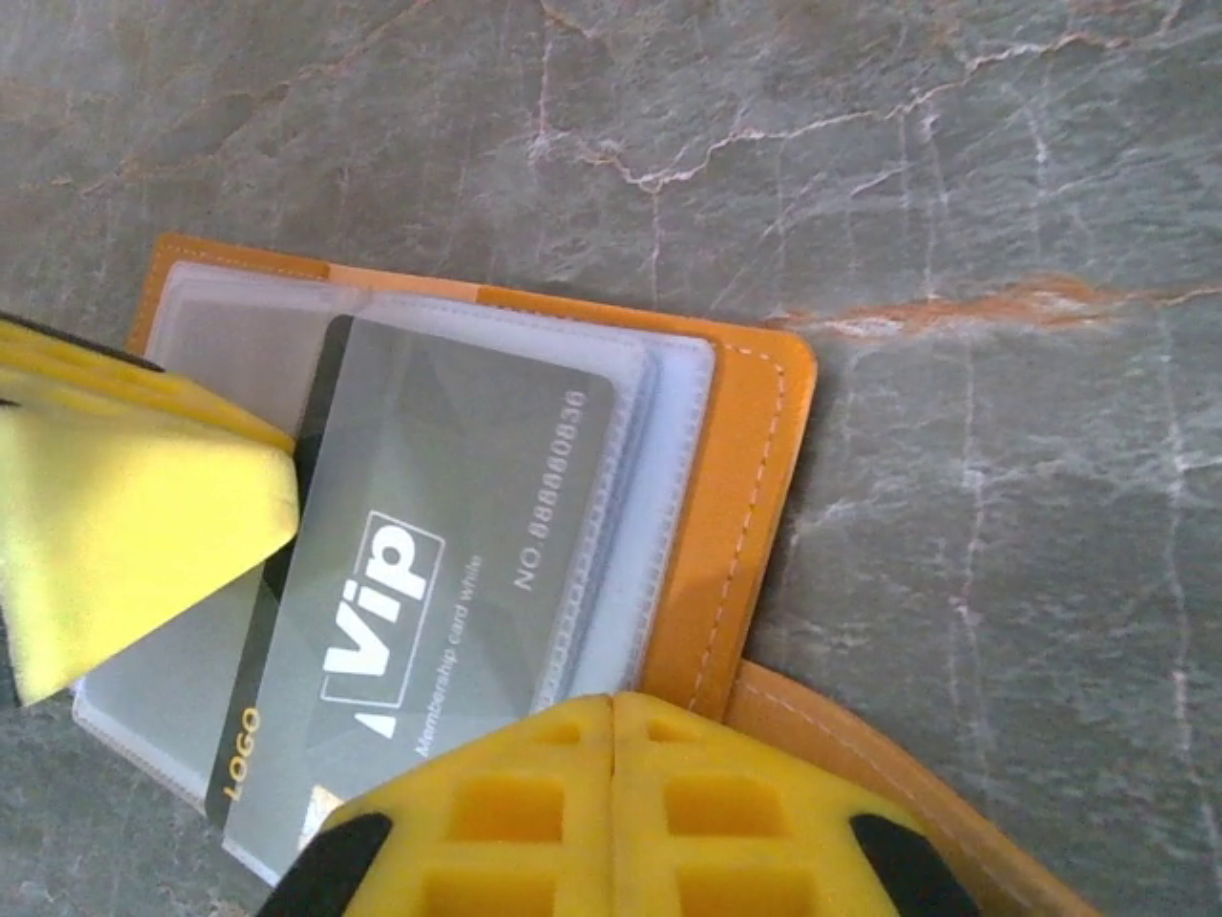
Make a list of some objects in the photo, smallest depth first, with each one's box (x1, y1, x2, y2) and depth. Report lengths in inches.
- orange leather card holder: [128, 235, 1096, 915]; 3.7 in
- grey membership card: [210, 319, 617, 871]; 4.2 in

